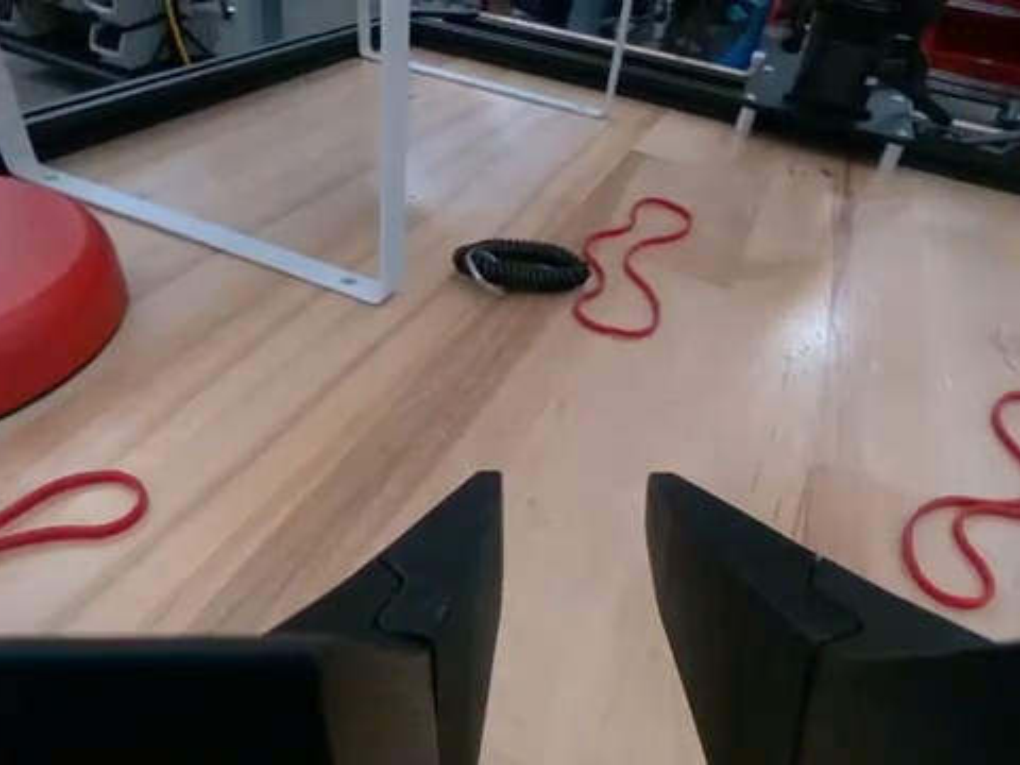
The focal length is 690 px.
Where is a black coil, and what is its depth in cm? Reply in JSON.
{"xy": [525, 266], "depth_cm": 30.2}
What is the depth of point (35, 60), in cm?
255.4
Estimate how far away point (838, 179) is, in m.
0.467
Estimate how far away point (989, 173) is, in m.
0.488
